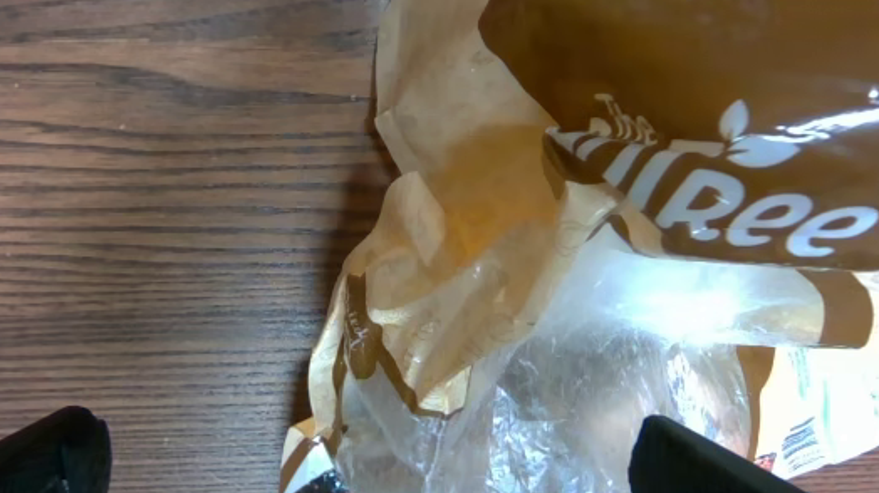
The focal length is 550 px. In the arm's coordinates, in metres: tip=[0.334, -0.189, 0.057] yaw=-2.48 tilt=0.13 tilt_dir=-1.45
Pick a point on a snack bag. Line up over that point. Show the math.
Snack bag: at (559, 44)
Where the gripper would land: (350, 333)
Error right in the picture ~ 0.030 m
Error up in the picture ~ 0.066 m
Picture right, in the arm's axes = (cos(yaw), sin(yaw)) = (cos(-2.48), sin(-2.48)) = (-0.789, -0.614)
Picture up, in the arm's axes = (-sin(yaw), cos(yaw)) = (0.614, -0.789)
Move = error right * picture right + error up * picture up = 0.030 * (-0.789, -0.614) + 0.066 * (0.614, -0.789) = (0.017, -0.070) m
New position = tip + move = (0.334, -0.189) + (0.017, -0.070) = (0.351, -0.259) m
Length of the move = sqrt(0.017**2 + (-0.070)**2) = 0.072 m
Lined up before moving (within 0.02 m)? 0.072 >= 0.02, so no
